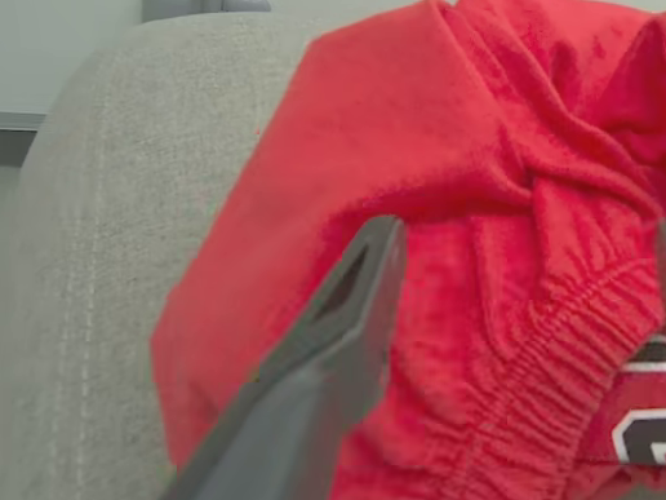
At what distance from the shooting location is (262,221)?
14.6cm

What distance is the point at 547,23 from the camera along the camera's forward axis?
148 millimetres

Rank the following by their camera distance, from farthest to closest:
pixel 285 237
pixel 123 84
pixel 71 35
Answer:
1. pixel 71 35
2. pixel 123 84
3. pixel 285 237

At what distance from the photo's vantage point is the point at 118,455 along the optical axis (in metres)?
0.196

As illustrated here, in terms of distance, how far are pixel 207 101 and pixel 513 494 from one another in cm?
23.2

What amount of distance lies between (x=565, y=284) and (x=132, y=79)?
10.19 inches

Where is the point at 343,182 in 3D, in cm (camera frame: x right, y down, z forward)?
(0.2, -1.4, 13.3)

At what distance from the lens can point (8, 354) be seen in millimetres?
248

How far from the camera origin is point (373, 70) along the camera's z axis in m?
0.149

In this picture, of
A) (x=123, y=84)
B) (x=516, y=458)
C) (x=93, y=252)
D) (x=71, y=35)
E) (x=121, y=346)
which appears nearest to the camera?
(x=516, y=458)

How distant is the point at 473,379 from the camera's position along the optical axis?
119mm

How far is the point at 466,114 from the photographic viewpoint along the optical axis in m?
0.131

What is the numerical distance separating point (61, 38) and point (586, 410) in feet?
2.075

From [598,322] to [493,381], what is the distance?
0.023 m

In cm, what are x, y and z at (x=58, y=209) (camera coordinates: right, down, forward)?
(-10.4, -1.7, 28.3)

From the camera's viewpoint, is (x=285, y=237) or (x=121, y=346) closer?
(x=285, y=237)

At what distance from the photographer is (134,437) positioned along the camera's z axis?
7.80 inches

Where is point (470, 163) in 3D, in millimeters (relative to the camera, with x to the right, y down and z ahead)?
(27, -17, 127)

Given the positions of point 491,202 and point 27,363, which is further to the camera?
point 27,363

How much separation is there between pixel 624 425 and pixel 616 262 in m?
0.035

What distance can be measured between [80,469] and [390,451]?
11.2cm

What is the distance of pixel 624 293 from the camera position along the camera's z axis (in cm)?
11.6

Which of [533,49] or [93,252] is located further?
[93,252]
